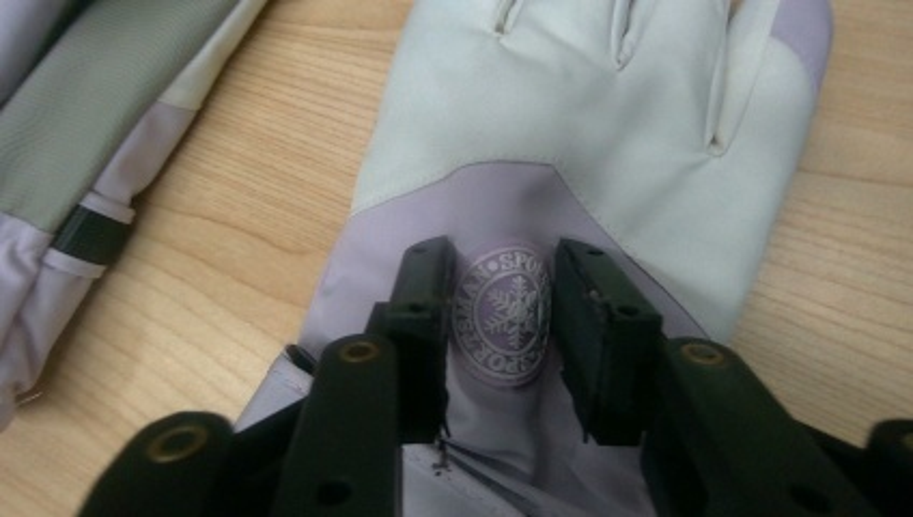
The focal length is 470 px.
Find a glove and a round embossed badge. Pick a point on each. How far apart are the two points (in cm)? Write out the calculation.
Glove: pixel (595, 123), depth ≈ 9.8 cm
Round embossed badge: pixel (502, 302), depth ≈ 9.3 cm
Difference across the image ≈ 4.2 cm
Depth difference = 9.8 - 9.3 = 0.5 cm
Distance = √(difference across the image² + depth difference²) = √(4.2² + 0.5²) = 4.2 cm
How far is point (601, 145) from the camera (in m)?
0.098
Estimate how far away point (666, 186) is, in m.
0.097
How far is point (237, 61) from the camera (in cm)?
17.7
